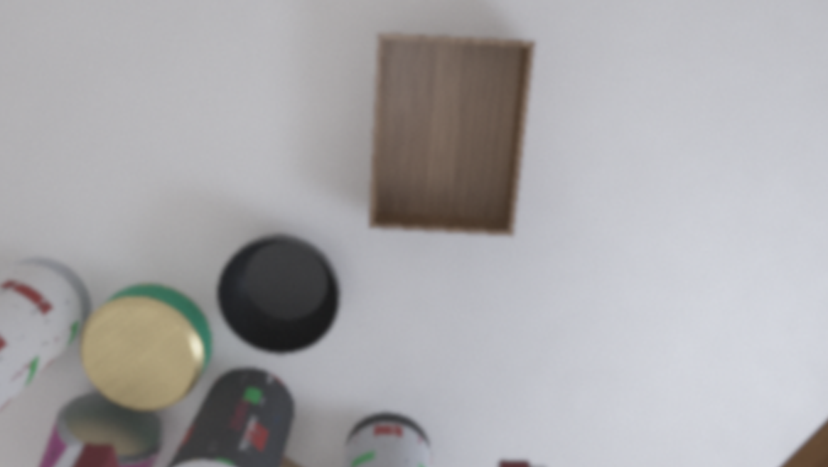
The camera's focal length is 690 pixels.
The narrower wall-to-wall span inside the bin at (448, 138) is 3.4 inches.
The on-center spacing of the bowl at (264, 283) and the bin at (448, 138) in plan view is 5.9 inches.
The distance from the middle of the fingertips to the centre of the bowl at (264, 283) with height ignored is 4.0 inches.
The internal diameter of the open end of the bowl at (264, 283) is 3.1 inches.
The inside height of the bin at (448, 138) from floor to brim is 1.2 inches.
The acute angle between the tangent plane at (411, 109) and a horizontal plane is 0°.
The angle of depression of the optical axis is 73°.
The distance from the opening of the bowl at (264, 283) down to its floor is 1.2 inches.
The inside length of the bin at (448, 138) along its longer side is 4.4 inches.
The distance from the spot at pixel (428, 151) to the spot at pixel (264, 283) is 5.7 inches.
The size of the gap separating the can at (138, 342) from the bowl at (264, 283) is 0.9 inches.
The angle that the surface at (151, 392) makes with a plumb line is 89°.
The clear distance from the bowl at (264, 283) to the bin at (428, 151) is 1.4 inches.
